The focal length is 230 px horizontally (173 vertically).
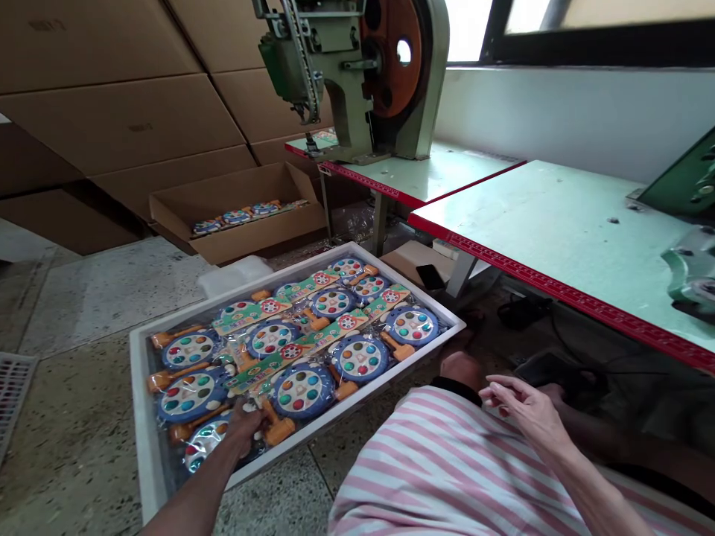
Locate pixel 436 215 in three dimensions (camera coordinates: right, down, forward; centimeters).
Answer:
(18.1, -16.0, 51.4)

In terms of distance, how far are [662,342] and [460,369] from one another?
0.36 m

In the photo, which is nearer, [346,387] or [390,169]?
[346,387]

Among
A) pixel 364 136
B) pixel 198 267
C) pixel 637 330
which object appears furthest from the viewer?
pixel 198 267

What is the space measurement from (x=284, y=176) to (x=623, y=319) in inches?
67.44

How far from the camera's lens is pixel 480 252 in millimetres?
427

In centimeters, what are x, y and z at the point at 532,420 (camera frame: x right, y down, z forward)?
(24.5, 28.4, 30.0)

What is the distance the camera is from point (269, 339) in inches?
29.17

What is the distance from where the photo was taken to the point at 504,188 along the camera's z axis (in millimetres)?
567

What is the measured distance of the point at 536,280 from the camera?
0.37 meters

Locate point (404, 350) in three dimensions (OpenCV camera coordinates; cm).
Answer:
(13.4, 30.9, 64.4)

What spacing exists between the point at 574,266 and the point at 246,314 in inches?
35.42

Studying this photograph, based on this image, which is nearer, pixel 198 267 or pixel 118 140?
pixel 118 140

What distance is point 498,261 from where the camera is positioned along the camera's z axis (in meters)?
0.41

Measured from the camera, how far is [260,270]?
1088 mm

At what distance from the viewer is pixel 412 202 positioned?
70.4 cm

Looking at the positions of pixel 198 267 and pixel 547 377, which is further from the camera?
pixel 198 267

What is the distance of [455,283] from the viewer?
0.75 m

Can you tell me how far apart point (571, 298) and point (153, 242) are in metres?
2.46

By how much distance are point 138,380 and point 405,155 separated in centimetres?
127.0

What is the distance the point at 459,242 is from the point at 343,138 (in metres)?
0.72

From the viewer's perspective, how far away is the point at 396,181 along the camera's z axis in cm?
77.9

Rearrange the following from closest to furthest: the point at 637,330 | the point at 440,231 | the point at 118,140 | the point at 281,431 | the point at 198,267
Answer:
the point at 637,330 < the point at 440,231 < the point at 281,431 < the point at 118,140 < the point at 198,267
